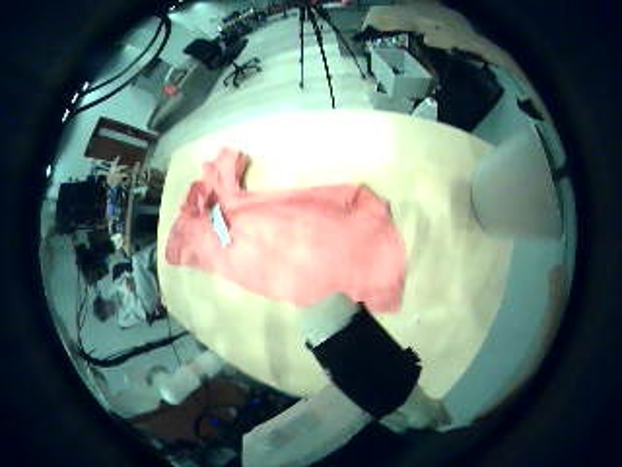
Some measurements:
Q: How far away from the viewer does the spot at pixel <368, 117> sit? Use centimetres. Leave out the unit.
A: 24.6
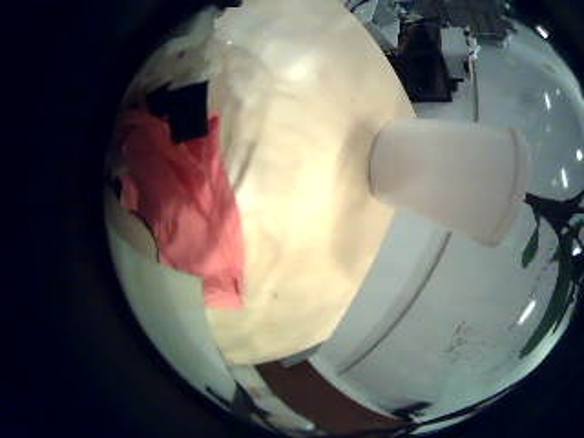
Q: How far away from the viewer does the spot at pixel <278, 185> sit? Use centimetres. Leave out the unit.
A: 12.5
